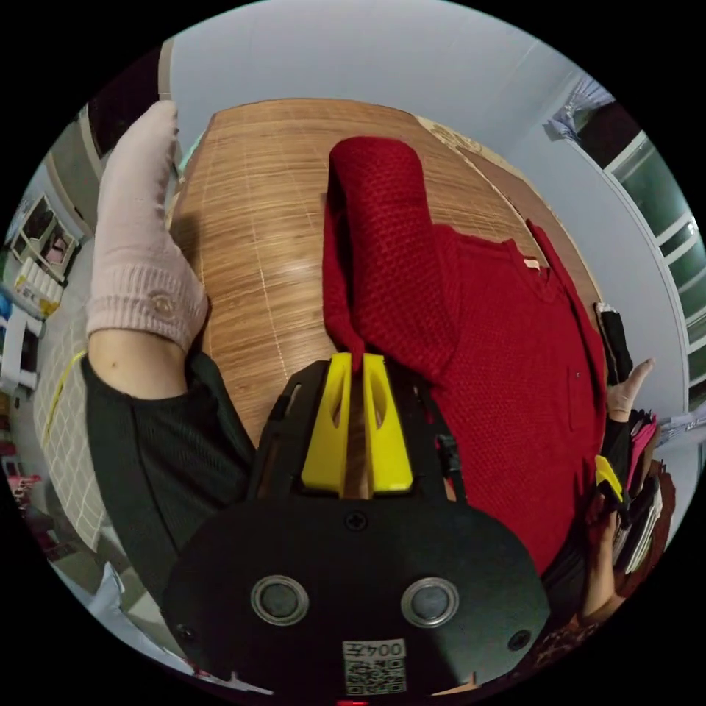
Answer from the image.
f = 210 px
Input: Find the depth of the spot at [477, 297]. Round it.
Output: Roughly 25 centimetres.
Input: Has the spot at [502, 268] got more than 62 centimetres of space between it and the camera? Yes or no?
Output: No
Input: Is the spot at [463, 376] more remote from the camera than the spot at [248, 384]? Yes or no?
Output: Yes
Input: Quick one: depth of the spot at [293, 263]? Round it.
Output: 21 centimetres.
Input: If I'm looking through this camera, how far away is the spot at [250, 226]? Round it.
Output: It's about 21 centimetres away.
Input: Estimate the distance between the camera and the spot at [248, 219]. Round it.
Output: 21 centimetres.
